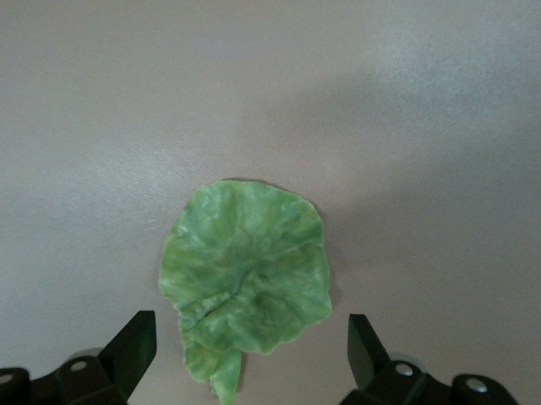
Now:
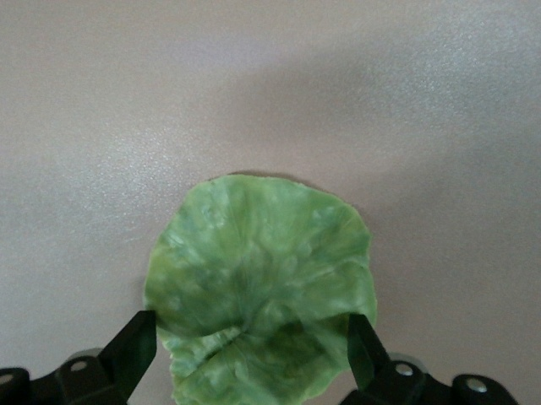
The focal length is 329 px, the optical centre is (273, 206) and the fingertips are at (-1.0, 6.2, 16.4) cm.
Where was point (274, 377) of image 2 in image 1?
[255, 325]
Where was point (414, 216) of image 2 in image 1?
[357, 209]
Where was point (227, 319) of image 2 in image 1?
[221, 285]
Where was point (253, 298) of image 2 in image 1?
[239, 269]
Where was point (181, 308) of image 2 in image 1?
[187, 278]
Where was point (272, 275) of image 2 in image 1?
[253, 252]
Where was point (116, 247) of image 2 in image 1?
[140, 234]
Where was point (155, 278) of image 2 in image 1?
[169, 257]
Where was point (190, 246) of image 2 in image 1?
[193, 233]
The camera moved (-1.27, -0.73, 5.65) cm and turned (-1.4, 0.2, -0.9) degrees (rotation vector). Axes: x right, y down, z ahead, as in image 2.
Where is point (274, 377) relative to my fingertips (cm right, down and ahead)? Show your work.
In image 1: (255, 325)
Lens distortion: small
With the camera's turn undone = (255, 325) rotated by (1.4, -0.2, 0.9) degrees = (252, 316)
Parallax in y = 316 - 377 = -61 px
Pixels from centre = 316 - 206 = 110 px
Depth = (focal length * move down - pixels from centre * move ahead) / parallax = (329 * (-0.73) - 110 * 5.65) / (-61) = (-240.17 - 621.5) / (-61) = -861.67 / (-61) = 14.1 cm
Right of the camera = (x - centre x) * depth / focal length = (274 - 273) * 14.1 / 329 = 0.0 cm
Down from the camera = (y - centre y) * depth / focal length = (377 - 206) * 14.1 / 329 = 7.3 cm
Offset = (right, down, depth) - fingertips = (0.0, 7.3, 14.1) - (-1.0, 6.2, 16.4) = (1.0, 1.1, -2.3) cm
Would the fingertips close on that exact spot? maybe
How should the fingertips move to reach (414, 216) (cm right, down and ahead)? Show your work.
In image 1: (357, 209)
Lens distortion: small
With the camera's turn undone = (357, 209) rotated by (1.4, -0.2, 0.9) degrees = (356, 202)
Parallax in x = 356 - 414 = -58 px
Pixels from centre = 356 - 273 = 83 px
Depth = (focal length * move right - pixels from centre * move ahead) / parallax = (329 * (-1.27) - 83 * 5.65) / (-58) = (-417.83 - 468.95) / (-58) = -886.78 / (-58) = 15.3 cm
Right of the camera = (x - centre x) * depth / focal length = (414 - 273) * 15.3 / 329 = 6.6 cm
Down from the camera = (y - centre y) * depth / focal length = (216 - 206) * 15.3 / 329 = 0.5 cm
Offset = (right, down, depth) - fingertips = (6.6, 0.5, 15.3) - (-1.0, 6.2, 16.4) = (7.6, -5.7, -1.1) cm
Would the fingertips close on that exact spot? no
